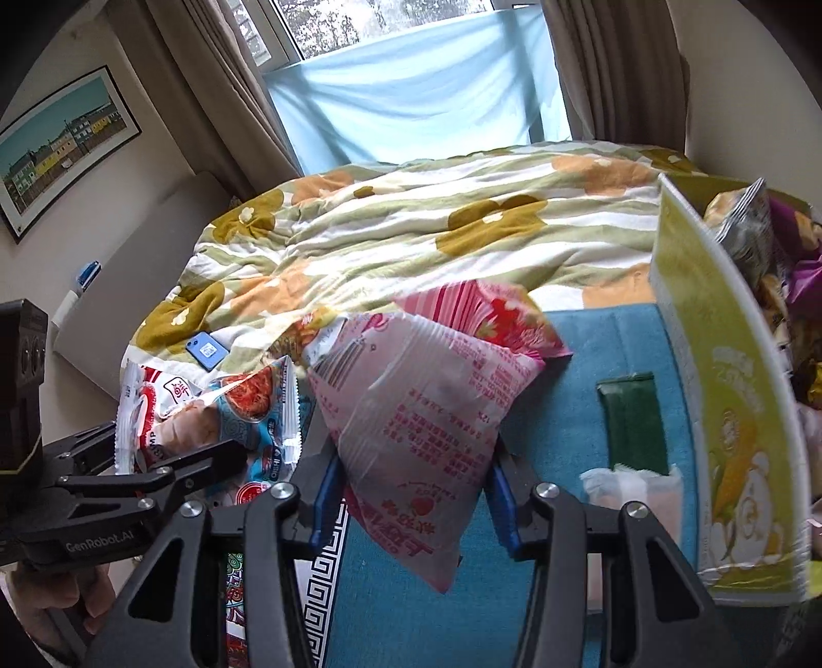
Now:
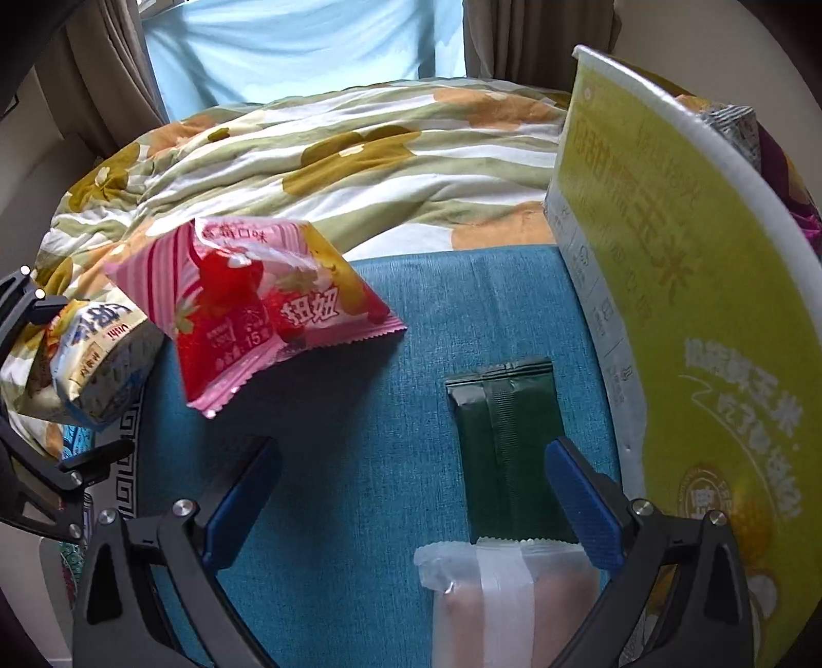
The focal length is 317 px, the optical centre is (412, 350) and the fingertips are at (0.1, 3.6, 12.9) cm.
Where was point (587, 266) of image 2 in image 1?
[672, 316]
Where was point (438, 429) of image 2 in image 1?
[591, 410]
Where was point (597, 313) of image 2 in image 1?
[677, 344]
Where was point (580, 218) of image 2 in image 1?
[668, 286]
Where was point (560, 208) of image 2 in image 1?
[657, 279]
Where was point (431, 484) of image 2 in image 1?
[588, 440]
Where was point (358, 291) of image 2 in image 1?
[550, 330]
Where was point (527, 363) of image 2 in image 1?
[640, 374]
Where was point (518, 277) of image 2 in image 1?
[635, 325]
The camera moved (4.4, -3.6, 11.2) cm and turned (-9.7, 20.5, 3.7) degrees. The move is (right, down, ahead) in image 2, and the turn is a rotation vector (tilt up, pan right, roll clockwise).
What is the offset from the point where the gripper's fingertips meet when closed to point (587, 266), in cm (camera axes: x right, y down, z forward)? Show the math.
Same point in image 1: (672, 316)
Lens distortion: too large to triangulate
Depth by eye ≈ 14.2 cm
Right of the camera ≈ 9.1 cm
Down from the camera ≈ -4.4 cm
From the fingertips = (right, down, depth) − fingertips = (9.1, -4.4, 14.2) − (0.1, 3.6, 12.9) = (9.0, -8.0, 1.3) cm
Is that point where the fingertips would close? no
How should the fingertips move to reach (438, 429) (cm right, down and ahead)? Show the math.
Same point in image 1: (591, 410)
Lens distortion: too large to triangulate
Depth by eye ≈ 13.8 cm
Right of the camera = (x − centre x) × depth ÷ focal length = (438 − 412) × 13.8 ÷ 317 = 1.1 cm
Down from the camera = (y − centre y) × depth ÷ focal length = (429 − 350) × 13.8 ÷ 317 = 3.4 cm
From the fingertips = (right, down, depth) − fingertips = (1.1, 3.4, 13.8) − (0.1, 3.6, 12.9) = (1.0, -0.2, 0.9) cm
Is that point where the fingertips would close? maybe
